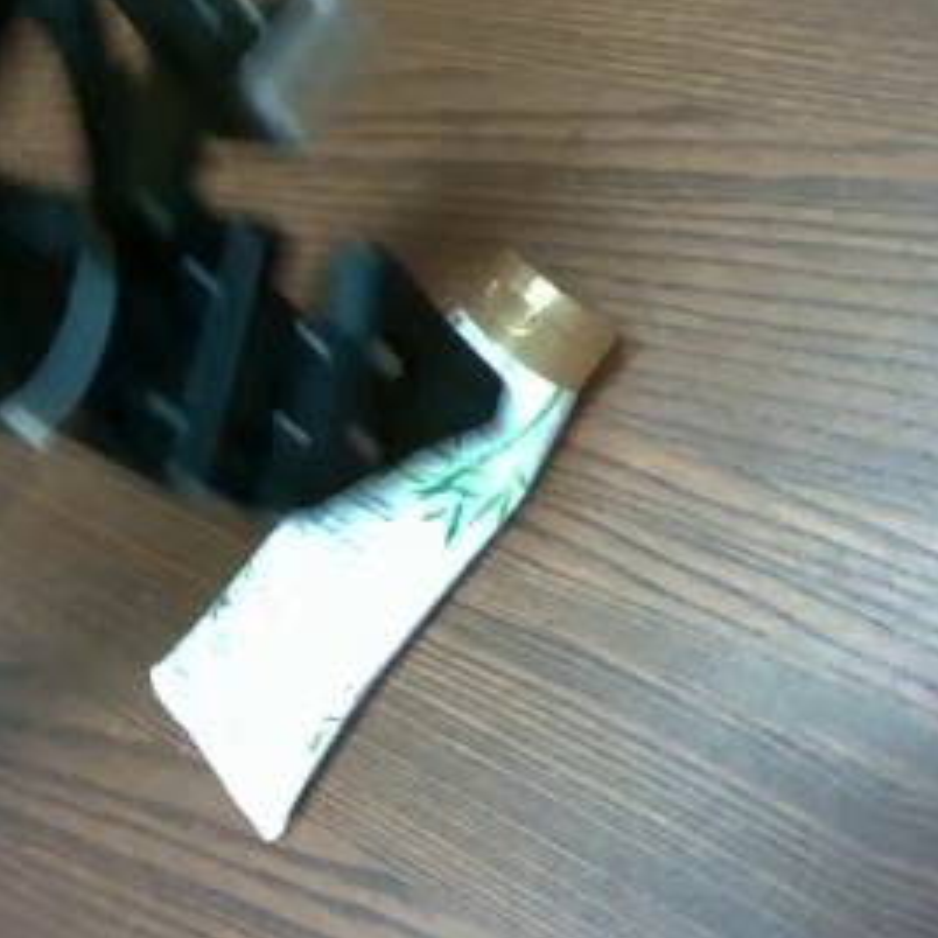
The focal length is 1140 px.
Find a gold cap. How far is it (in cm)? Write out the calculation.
Location: (554, 330)
Opposite edges: (484, 285), (597, 362)
Size in pixels = sqrt((597 - 484)^2 + (362 - 285)^2) = 137 px
Real size: about 4.6 cm
Distance from the camera = focal length * real size / size in pixels = 1140 * 4.6 / 137 = 38.3 cm
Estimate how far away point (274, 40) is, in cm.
28.3
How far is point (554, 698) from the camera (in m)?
0.371
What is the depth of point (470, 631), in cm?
38.9
